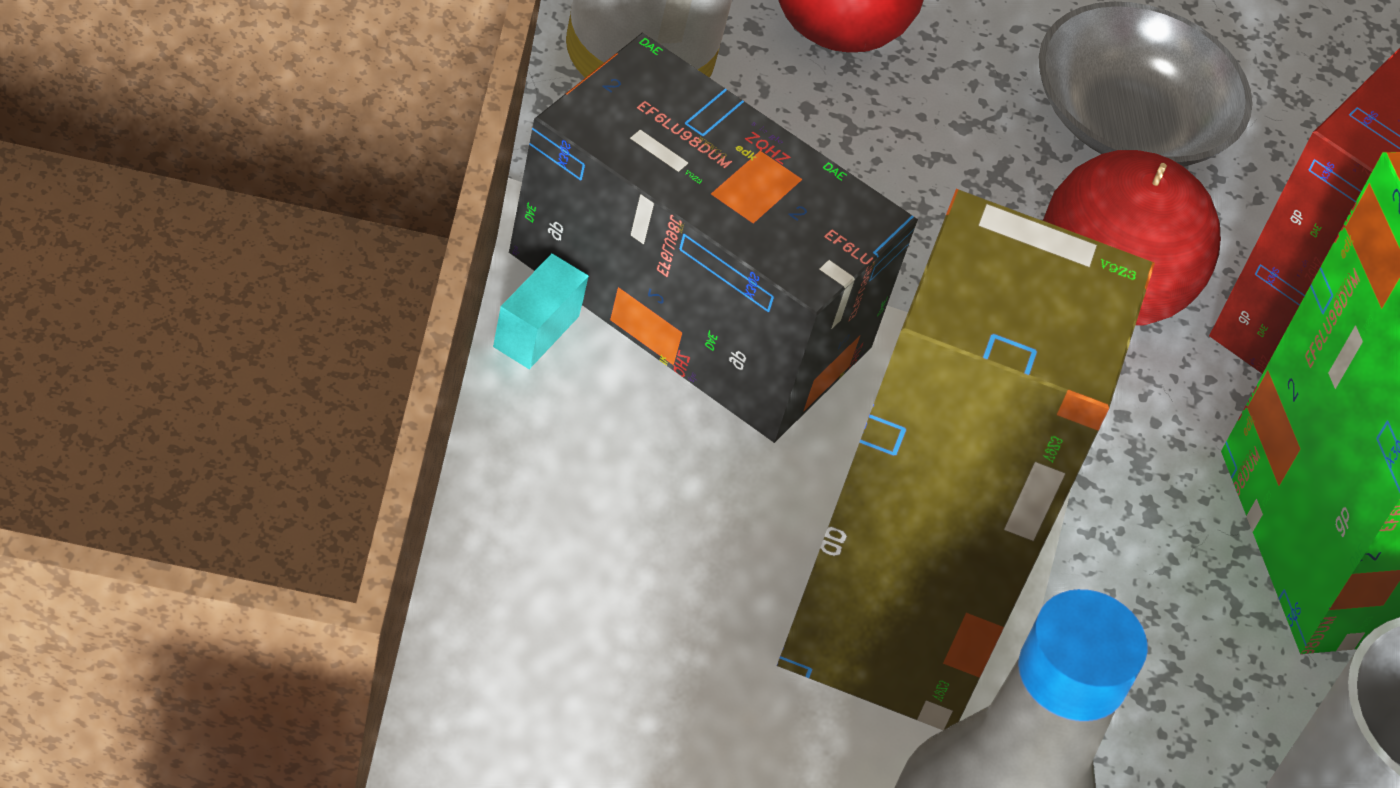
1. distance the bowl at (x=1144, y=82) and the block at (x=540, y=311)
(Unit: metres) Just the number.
0.319
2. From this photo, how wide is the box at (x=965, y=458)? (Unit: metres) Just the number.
0.066
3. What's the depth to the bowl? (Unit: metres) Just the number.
1.195
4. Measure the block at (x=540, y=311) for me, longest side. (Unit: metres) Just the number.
0.042
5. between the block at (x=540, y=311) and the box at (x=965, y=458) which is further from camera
block
